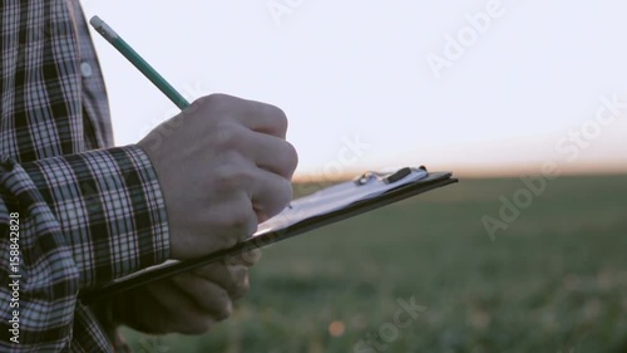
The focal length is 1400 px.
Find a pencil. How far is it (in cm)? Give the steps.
Pixel: (138, 62)
Edge pixels: (92, 18), (186, 107)
Span in the image = √((186 - 92)² + (107 - 18)²) = 129 px
True span ≈ 9.5 cm
Depth = focal length · true span / span in the image = 1400 · 9.5 / 129 = 103.1 cm
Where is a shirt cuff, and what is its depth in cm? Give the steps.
Pixel: (105, 210)
Edge pixels: (65, 156), (148, 265)
Span in the image = √((148 - 65)² + (265 - 156)²) = 137 px
True span ≈ 9.0 cm
Depth = focal length · true span / span in the image = 1400 · 9.0 / 137 = 92.0 cm
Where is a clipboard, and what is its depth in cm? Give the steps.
Pixel: (297, 220)
Edge pixels: (83, 299), (452, 175)
Span in the image = √((452 - 83)² + (299 - 175)²) = 389 px
True span ≈ 28.0 cm
Depth = focal length · true span / span in the image = 1400 · 28.0 / 389 = 100.8 cm
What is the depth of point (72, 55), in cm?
104.0
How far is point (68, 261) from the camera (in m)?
0.89
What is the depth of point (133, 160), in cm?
93.7
